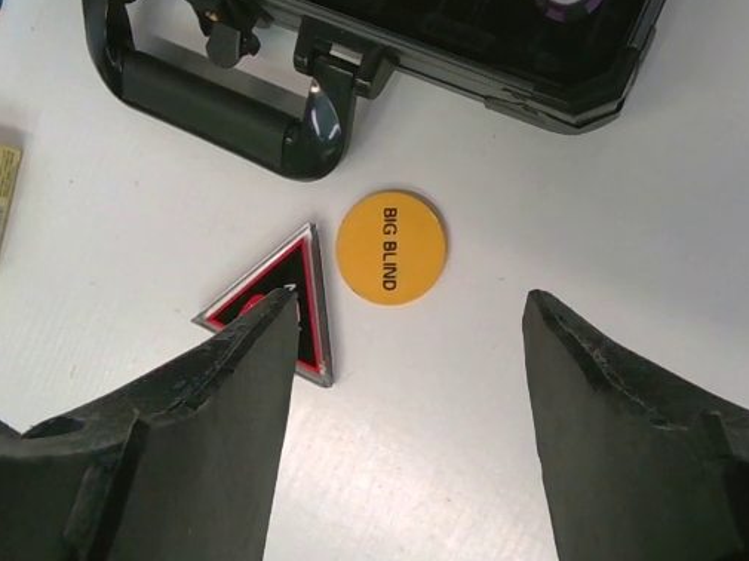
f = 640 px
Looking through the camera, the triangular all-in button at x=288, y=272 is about 276 millimetres away.
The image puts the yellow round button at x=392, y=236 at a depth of 270 millimetres.
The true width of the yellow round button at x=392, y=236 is 47 millimetres.
